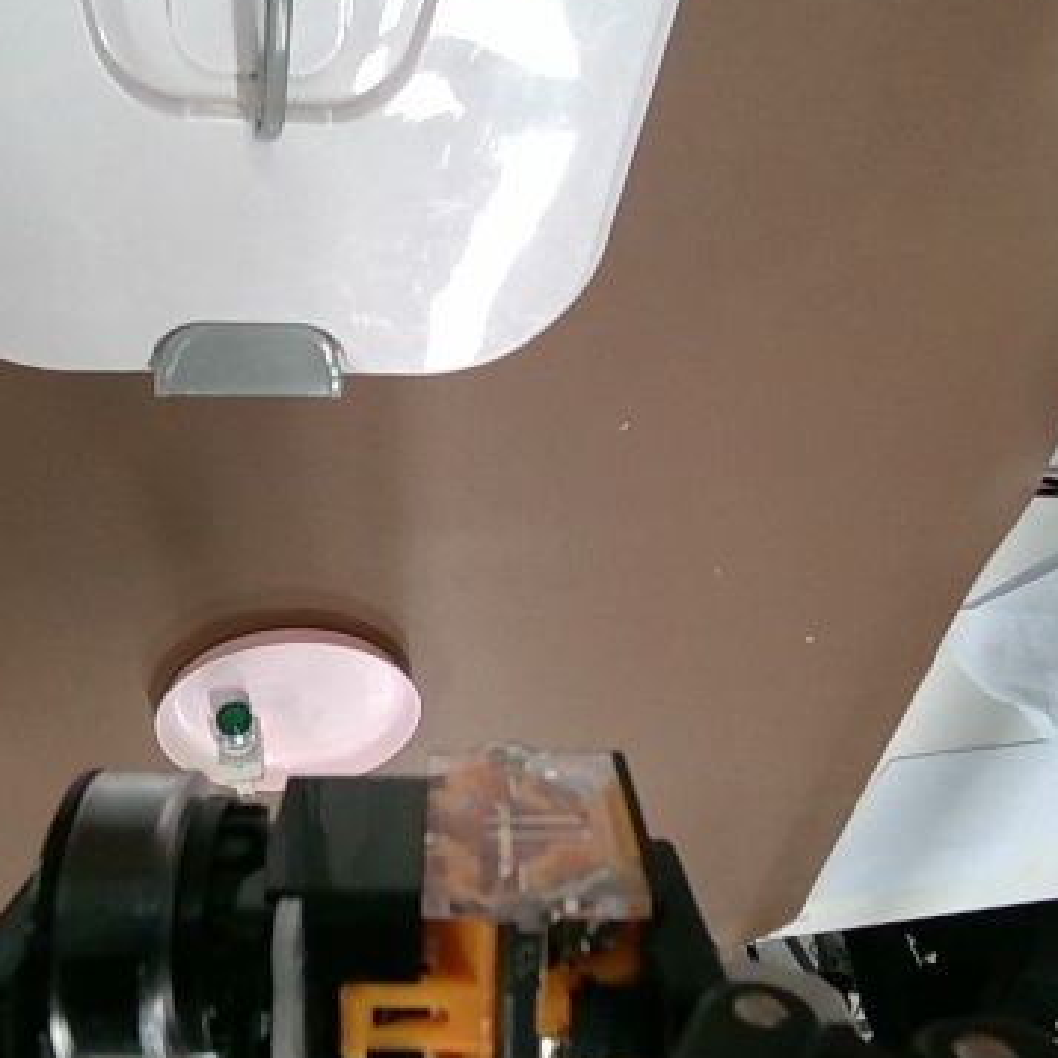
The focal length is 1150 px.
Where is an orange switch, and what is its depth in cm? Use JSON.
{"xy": [422, 1017], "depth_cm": 11.6}
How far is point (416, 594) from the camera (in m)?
0.749
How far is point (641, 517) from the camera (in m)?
0.723
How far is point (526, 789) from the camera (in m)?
0.136
